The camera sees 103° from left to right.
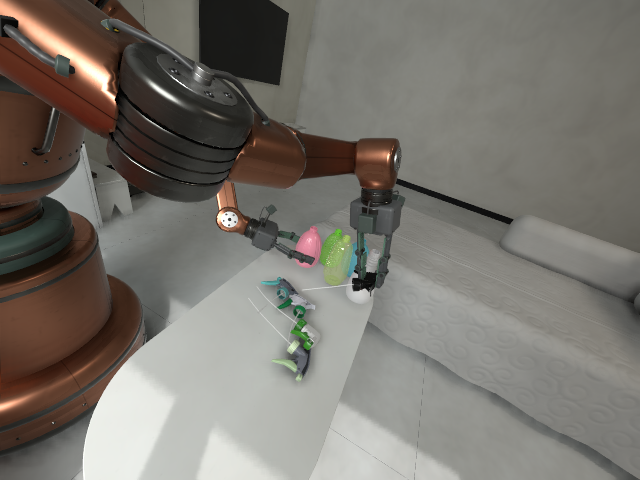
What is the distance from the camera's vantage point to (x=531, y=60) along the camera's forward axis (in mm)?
2654

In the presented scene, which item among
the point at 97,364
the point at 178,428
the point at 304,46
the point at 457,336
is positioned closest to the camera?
the point at 178,428

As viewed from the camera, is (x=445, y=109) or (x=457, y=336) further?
(x=445, y=109)

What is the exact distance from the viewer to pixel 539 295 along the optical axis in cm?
113.8

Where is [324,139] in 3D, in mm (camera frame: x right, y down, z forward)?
(7, -147, 375)

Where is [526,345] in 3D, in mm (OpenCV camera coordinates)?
(745, 381, 923)

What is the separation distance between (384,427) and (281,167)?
3.212 ft

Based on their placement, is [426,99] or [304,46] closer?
[426,99]

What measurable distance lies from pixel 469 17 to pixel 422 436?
3.764 m

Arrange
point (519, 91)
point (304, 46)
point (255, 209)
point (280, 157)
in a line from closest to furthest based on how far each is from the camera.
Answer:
1. point (280, 157)
2. point (255, 209)
3. point (519, 91)
4. point (304, 46)

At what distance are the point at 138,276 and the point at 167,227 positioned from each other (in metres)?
0.447

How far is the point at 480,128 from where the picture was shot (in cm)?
304.6

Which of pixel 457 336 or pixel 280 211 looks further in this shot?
pixel 280 211

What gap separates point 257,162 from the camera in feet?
0.850

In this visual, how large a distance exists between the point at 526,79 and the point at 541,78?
0.129 meters

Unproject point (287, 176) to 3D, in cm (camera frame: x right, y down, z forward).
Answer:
(-3.8, -7.5, 30.1)

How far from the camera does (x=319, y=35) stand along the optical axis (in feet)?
11.049

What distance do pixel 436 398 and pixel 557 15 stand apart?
3.637 metres

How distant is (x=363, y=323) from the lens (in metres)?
0.722

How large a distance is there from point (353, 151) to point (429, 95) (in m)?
3.343

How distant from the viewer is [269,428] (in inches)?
18.01

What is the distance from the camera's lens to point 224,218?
2.407ft

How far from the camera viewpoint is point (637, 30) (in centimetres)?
230.7
